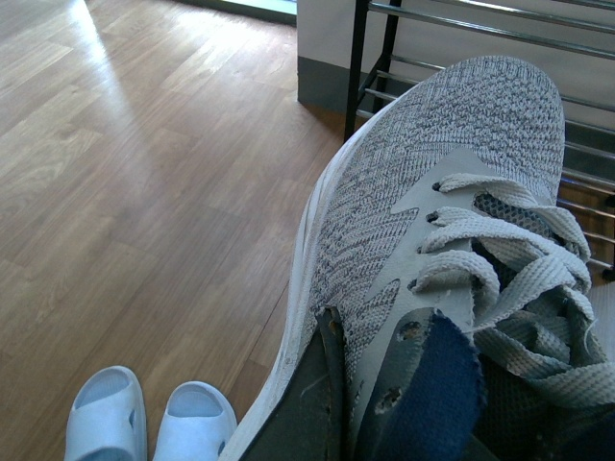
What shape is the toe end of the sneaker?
The toe end of the sneaker is rounded.

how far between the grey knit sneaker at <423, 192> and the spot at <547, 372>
The grey knit sneaker at <423, 192> and the spot at <547, 372> are 52 mm apart.

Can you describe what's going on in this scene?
A grey knit sneaker with pale laces is held up close to the camera, with dark gripper parts at the bottom edge. Below it is a wood-look floor with a pair of light-coloured slides at the lower left. A rack with metal bars stands against a wall at the upper right.

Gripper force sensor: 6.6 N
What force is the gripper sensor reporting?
The gripper force sensor reports 6.6 N.

